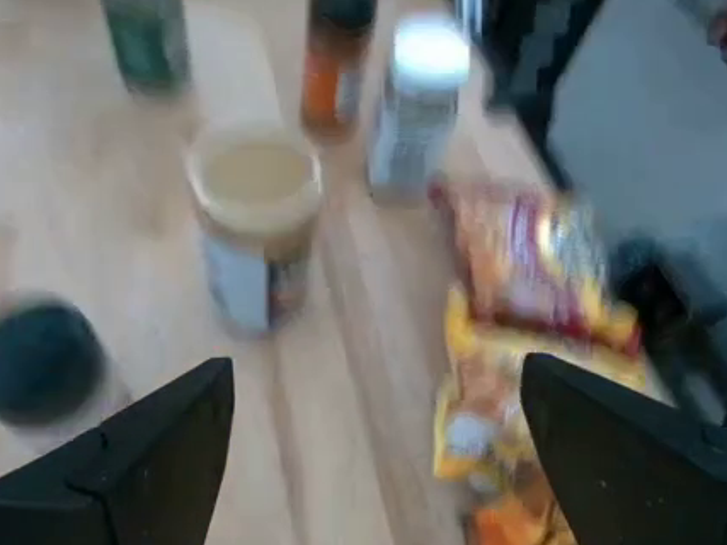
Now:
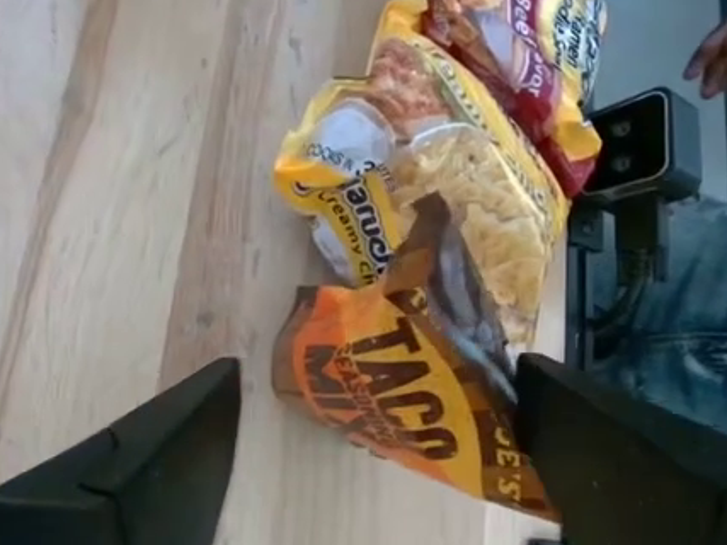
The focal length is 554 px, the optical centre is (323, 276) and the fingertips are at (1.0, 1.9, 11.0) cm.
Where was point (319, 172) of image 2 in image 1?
[463, 462]
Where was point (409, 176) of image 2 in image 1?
[515, 437]
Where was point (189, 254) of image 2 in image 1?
[397, 536]
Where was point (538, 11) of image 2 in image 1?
[539, 252]
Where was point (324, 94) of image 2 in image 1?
[439, 412]
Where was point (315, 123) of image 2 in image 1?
[444, 433]
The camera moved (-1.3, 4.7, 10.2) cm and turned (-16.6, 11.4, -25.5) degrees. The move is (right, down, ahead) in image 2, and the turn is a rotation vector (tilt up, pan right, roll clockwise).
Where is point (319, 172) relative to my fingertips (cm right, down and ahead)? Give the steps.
Match in image 1: (463, 462)
Lens distortion: small
Corrected for the turn = (463, 462) rotated by (16.6, -11.4, 25.5) degrees = (296, 313)
Shift in y = 313 - 172 = 141 px
Pixels from centre = 313 - 276 = 37 px
Depth = (focal length * move down - pixels from centre * move ahead) / shift = (554 * 4.7 - 37 * 10.2) / 141 = (2603.8 - 377.4) / 141 = 2226.4 / 141 = 15.8 cm
Right of the camera = (x - centre x) * depth / focal length = (319 - 323) * 15.8 / 554 = -0.1 cm
Down from the camera = (y - centre y) * depth / focal length = (172 - 276) * 15.8 / 554 = -3.0 cm
Offset = (right, down, depth) - fingertips = (-0.1, -3.0, 15.8) - (1.0, 1.9, 11.0) = (-1.1, -4.9, 4.8) cm
Between the fingers? no
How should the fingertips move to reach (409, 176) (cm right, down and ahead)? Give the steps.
Match in image 1: (515, 437)
Lens distortion: small
Corrected for the turn = (515, 437) rotated by (16.6, -11.4, 25.5) degrees = (348, 311)
Shift in y = 311 - 176 = 135 px
Pixels from centre = 311 - 276 = 35 px
Depth = (focal length * move down - pixels from centre * move ahead) / shift = (554 * 4.7 - 35 * 10.2) / 135 = (2603.8 - 357) / 135 = 2246.8 / 135 = 16.6 cm
Right of the camera = (x - centre x) * depth / focal length = (409 - 323) * 16.6 / 554 = 2.6 cm
Down from the camera = (y - centre y) * depth / focal length = (176 - 276) * 16.6 / 554 = -3.0 cm
Offset = (right, down, depth) - fingertips = (2.6, -3.0, 16.6) - (1.0, 1.9, 11.0) = (1.6, -4.9, 5.6) cm
Between the fingers? no
